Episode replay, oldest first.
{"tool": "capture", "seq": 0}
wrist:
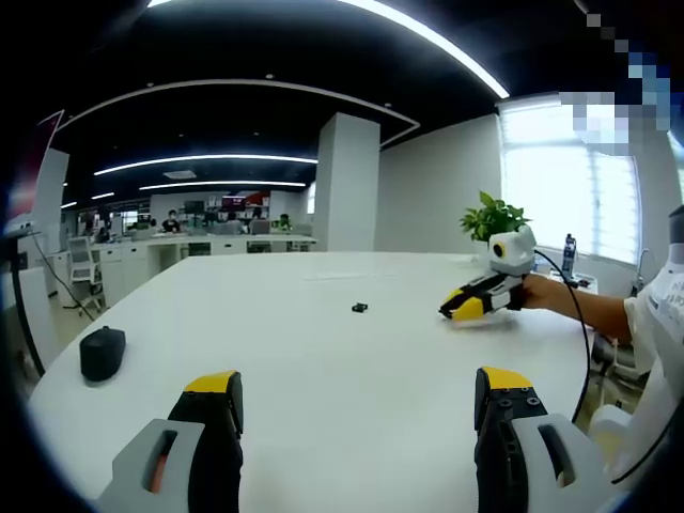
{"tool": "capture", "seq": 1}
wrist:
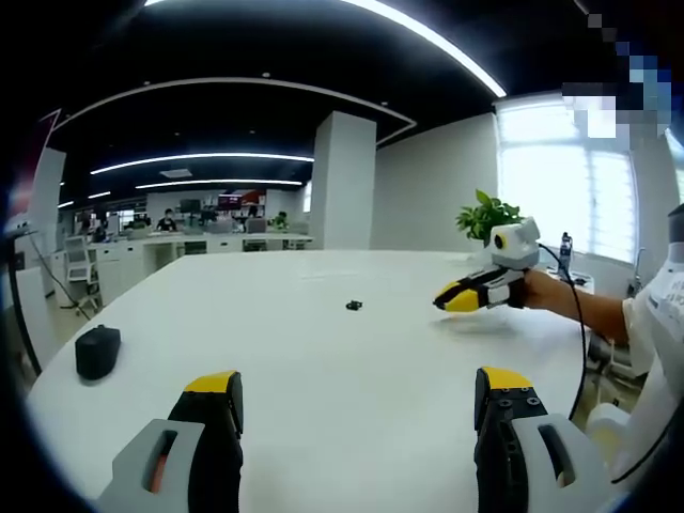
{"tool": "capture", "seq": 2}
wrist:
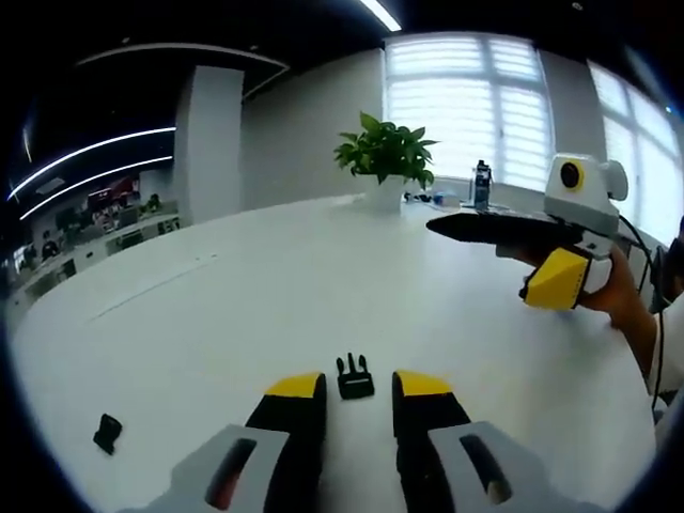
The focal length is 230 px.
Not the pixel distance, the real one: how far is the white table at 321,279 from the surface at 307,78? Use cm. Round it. ~317 cm
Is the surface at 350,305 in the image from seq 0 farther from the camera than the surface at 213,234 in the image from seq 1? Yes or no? no
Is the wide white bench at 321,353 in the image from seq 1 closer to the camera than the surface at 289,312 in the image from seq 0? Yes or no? yes
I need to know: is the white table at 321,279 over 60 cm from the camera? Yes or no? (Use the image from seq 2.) no
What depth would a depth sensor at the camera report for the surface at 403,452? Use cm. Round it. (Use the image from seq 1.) ~10 cm
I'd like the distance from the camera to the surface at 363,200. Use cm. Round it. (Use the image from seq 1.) ~305 cm
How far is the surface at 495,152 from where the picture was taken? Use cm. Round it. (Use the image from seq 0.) ~202 cm
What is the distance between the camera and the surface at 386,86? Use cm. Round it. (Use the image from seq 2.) ~181 cm
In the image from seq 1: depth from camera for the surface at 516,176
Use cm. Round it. ~188 cm
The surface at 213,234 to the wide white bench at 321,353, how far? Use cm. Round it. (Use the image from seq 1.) ~245 cm
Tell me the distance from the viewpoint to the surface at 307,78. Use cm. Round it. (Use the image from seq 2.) ~213 cm
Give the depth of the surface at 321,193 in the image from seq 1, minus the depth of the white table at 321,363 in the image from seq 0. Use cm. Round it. 273 cm
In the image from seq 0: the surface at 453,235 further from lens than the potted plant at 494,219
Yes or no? yes
